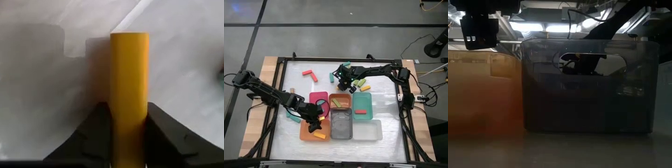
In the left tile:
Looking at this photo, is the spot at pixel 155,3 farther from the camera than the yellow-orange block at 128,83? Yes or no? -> Yes
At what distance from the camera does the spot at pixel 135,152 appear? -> 8.9 cm or so.
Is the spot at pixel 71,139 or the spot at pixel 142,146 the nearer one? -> The spot at pixel 71,139 is in front.
